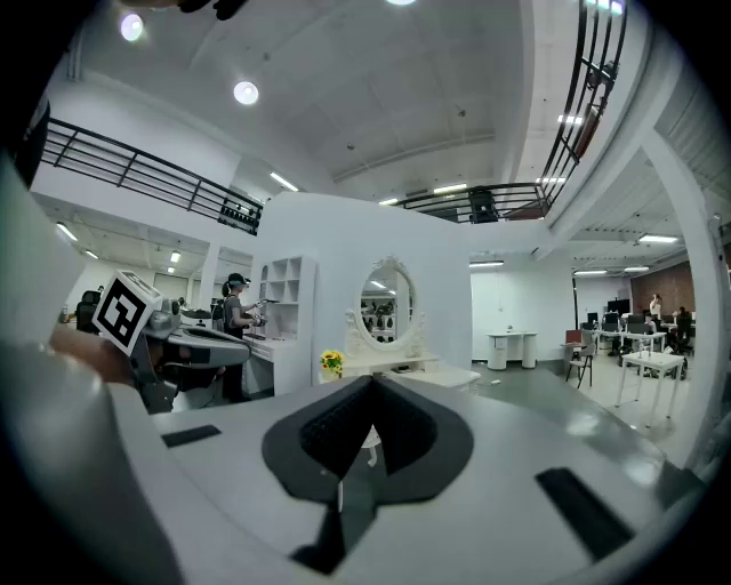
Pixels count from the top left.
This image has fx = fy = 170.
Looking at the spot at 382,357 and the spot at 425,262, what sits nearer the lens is the spot at 382,357.
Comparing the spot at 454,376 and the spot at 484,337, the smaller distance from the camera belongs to the spot at 454,376.
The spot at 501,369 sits 2.97 meters from the camera.
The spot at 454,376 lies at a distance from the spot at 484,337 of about 3.24 meters.
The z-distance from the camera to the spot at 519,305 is 3.17 meters.
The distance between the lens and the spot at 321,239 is 2.35 meters.
